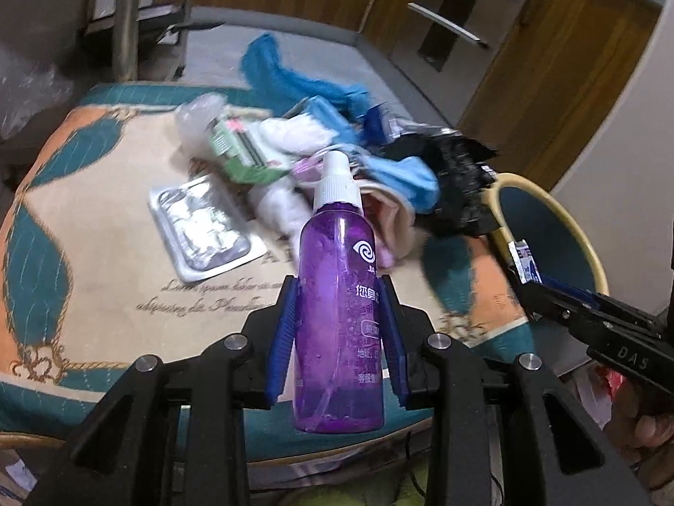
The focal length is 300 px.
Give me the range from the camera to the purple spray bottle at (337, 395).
Roughly 8.5 cm.
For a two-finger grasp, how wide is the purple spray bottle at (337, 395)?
I'd put it at 2.8 cm.
